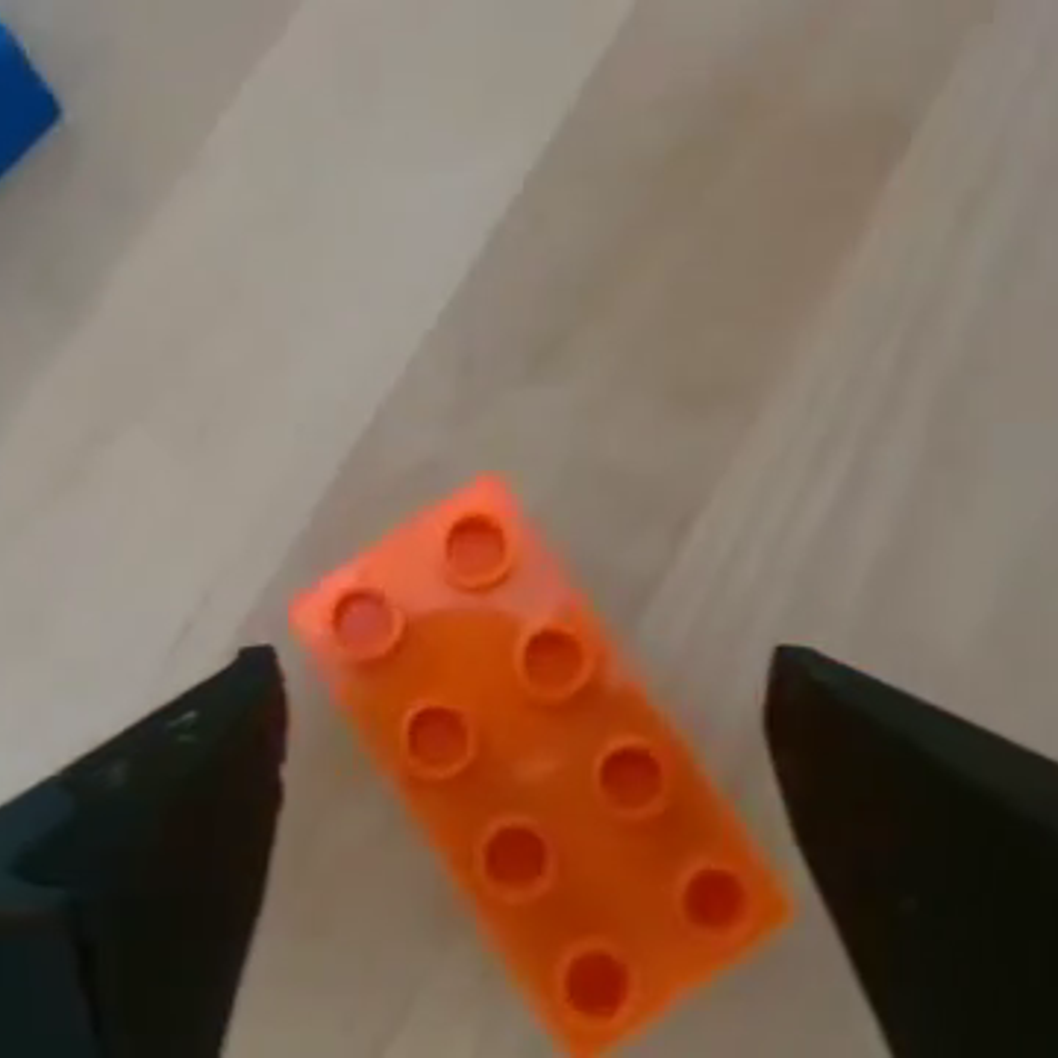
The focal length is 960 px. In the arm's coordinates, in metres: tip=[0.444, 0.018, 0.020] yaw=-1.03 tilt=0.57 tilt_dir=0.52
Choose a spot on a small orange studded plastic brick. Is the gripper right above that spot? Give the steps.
Small orange studded plastic brick: at (577, 818)
Where the gripper would land: (523, 705)
Gap right in the image ~ 0.006 m
Gap up in the image ~ -0.013 m
Image right, in the arm's axes = (cos(yaw), sin(yaw)) = (cos(-1.03), sin(-1.03)) = (0.515, -0.857)
Image up, in the arm's axes = (-sin(yaw), cos(yaw)) = (0.857, 0.515)
Move = gap right * image right + gap up * image up = 0.006 * (0.515, -0.857) + (-0.013) * (0.857, 0.515) = (-0.008, -0.012) m
Goal = tip + move = (0.444, 0.018) + (-0.008, -0.012) = (0.436, 0.006) m
Length of the move = sqrt((-0.008)**2 + (-0.012)**2) = 0.014 m
Lined up (within 0.02 m)? 0.014 < 0.02, so yes
